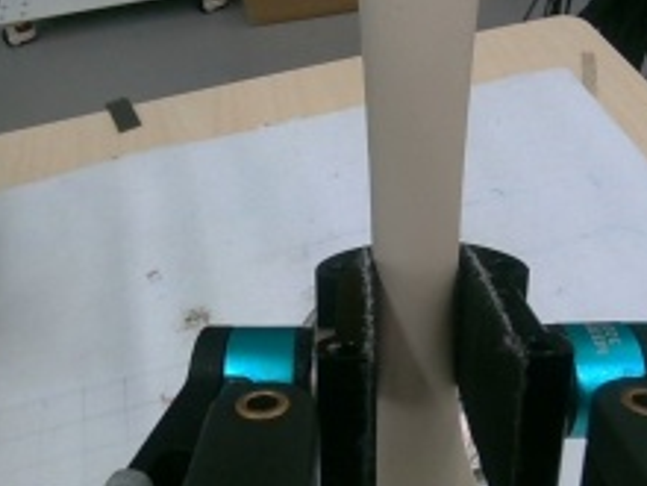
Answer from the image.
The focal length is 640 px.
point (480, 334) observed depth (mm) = 90
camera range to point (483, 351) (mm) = 88
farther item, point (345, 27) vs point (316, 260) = point (345, 27)
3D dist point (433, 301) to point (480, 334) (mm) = 13
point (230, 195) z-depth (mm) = 476
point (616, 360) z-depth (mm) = 77
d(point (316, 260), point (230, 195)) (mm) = 93
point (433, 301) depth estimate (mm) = 101
